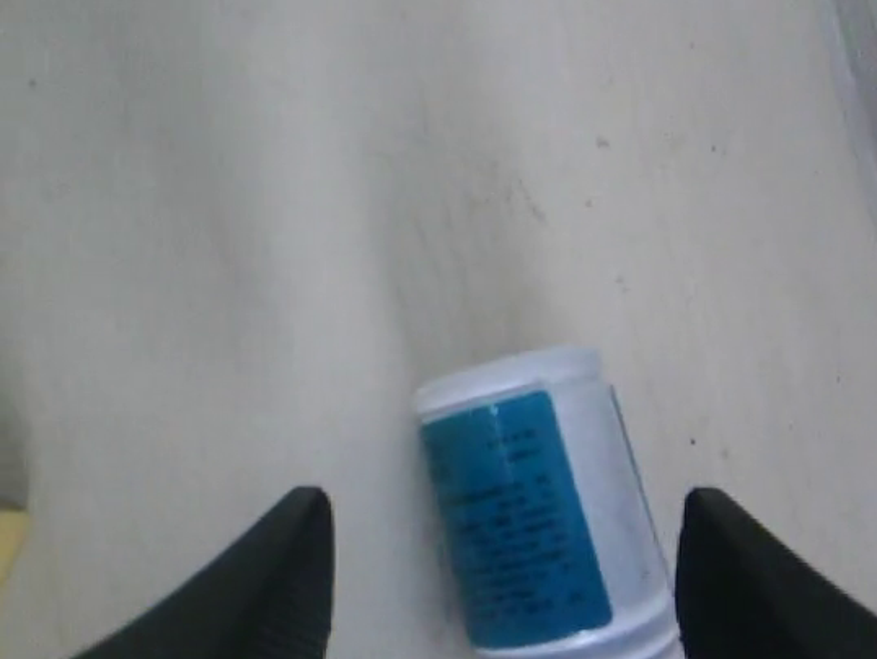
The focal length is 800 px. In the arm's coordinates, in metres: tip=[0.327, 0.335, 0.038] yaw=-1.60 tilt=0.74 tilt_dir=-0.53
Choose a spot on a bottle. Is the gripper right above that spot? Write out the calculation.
Bottle: at (538, 560)
Going straight down, the gripper lands at: (485, 541)
Error right in the picture ≈ 0.007 m
Error up in the picture ≈ -0.003 m
Picture right, in the arm's axes = (cos(yaw), sin(yaw)) = (cos(-1.60), sin(-1.60)) = (-0.029, -1.000)
Picture up, in the arm's axes = (-sin(yaw), cos(yaw)) = (1.000, -0.029)
Move = error right × picture right + error up × picture up = 0.007 × (-0.029, -1.000) + (-0.003) × (1.000, -0.029) = (-0.003, -0.007) m
New position = tip + move = (0.327, 0.335) + (-0.003, -0.007) = (0.324, 0.328) m
Length of the move = √((-0.003)² + (-0.007)²) = 0.008 m
Lined up (within 0.02 m)? 0.008 < 0.02, so yes
